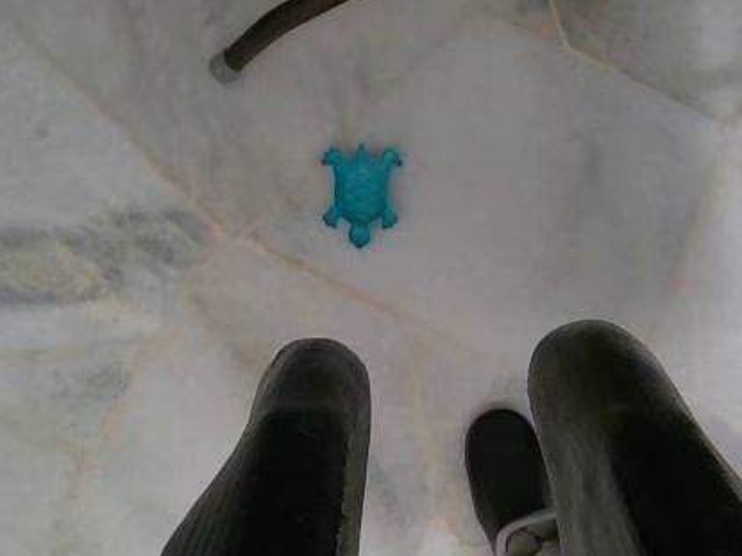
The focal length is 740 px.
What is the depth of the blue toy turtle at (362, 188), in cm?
66.0
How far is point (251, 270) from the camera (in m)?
0.670
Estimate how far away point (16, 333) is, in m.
0.684
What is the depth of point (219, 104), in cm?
67.9
